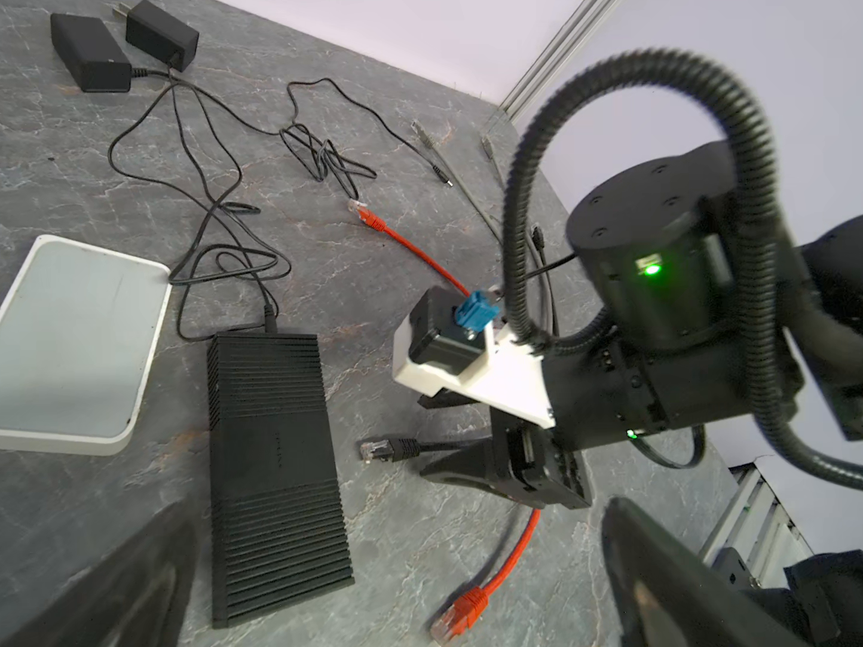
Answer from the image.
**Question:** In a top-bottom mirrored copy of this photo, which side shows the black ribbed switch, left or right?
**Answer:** left

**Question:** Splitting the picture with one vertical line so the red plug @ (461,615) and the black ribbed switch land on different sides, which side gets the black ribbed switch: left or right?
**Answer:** left

